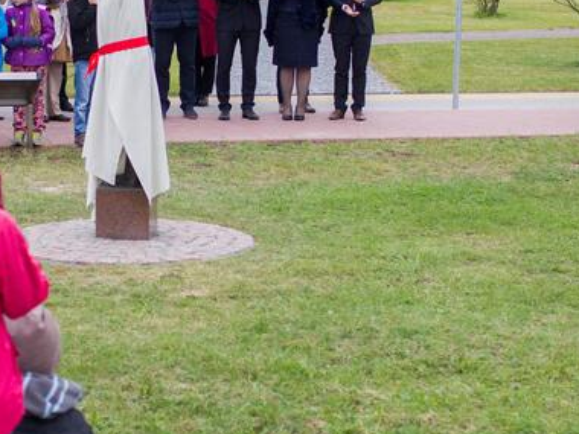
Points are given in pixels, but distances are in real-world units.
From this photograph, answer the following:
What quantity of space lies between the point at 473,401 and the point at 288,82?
1053 centimetres

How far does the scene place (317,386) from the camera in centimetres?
696

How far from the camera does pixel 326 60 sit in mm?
24310

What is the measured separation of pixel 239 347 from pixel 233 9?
32.7 feet

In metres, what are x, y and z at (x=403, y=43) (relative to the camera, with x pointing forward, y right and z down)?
(26.57, 1.98, -3.04)

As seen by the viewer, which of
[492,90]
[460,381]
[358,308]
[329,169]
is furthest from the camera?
[492,90]

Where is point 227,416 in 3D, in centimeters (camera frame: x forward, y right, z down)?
(649, -27, 87)

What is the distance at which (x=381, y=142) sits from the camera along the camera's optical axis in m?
15.3

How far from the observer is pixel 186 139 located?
15.1 m

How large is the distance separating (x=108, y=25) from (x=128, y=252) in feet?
4.91

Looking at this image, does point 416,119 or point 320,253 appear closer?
point 320,253

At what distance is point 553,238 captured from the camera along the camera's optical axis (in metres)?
10.6

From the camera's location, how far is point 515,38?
27.9 meters

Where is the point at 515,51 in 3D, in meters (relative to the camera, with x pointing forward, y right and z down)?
(25.76, 3.81, -2.80)

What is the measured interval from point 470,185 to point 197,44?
5.25 m

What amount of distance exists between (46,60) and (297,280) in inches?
267

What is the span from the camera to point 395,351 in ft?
24.9

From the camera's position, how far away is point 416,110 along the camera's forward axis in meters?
18.2

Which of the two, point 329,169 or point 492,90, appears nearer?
point 329,169

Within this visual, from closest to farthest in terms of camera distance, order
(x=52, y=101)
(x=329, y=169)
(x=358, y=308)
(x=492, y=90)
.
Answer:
(x=358, y=308)
(x=329, y=169)
(x=52, y=101)
(x=492, y=90)

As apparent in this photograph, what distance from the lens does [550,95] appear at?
20.1 metres

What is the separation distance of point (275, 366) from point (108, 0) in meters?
3.40

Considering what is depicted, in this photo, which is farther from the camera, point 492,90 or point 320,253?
point 492,90
